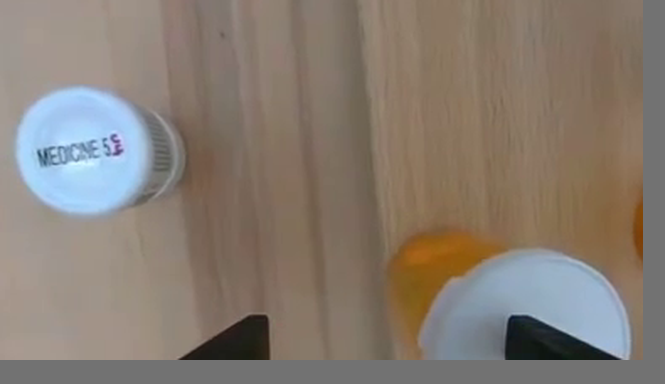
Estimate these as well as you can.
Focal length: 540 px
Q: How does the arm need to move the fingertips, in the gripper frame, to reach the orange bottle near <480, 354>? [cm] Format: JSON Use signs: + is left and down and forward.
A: {"left_cm": -1.7, "down_cm": 0.5, "forward_cm": 0.0}
